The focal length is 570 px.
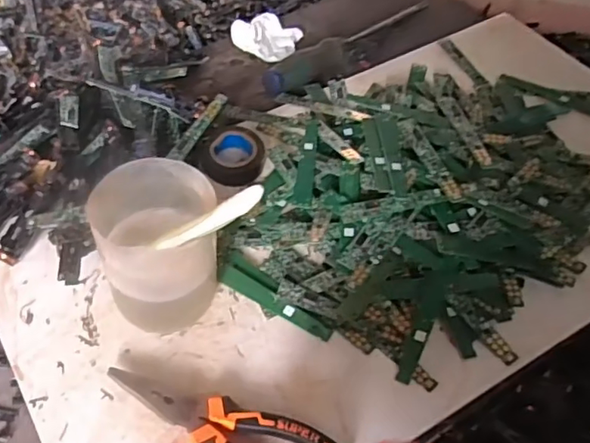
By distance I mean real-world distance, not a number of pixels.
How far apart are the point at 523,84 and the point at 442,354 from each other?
296 mm

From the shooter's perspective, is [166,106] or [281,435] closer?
[281,435]

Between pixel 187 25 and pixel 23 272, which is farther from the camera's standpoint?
pixel 187 25

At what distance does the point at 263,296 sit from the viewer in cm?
41.2

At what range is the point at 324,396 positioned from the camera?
379 mm

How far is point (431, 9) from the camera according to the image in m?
0.657

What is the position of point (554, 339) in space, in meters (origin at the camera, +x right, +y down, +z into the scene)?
(0.180, 0.085, 0.438)

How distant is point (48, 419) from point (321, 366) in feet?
0.594

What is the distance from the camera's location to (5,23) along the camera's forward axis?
45.52 inches

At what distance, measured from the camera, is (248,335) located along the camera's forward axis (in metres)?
0.397

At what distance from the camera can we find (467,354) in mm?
414

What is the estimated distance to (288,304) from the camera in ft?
1.343

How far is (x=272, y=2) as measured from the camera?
1247 mm

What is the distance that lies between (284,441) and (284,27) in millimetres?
425

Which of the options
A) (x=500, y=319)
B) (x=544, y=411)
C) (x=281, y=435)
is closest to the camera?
(x=281, y=435)

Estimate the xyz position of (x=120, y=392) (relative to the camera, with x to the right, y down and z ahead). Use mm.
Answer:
(-115, 112, 357)

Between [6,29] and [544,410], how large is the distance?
1.182 m

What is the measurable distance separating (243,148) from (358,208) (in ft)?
0.376

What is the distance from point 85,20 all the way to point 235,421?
41.61 inches

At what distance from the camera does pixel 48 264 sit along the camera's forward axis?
1.322 ft

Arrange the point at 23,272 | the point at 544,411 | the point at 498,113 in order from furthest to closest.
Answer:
the point at 544,411 → the point at 498,113 → the point at 23,272

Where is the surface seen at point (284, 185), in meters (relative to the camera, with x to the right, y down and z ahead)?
(-0.011, -0.029, 0.469)
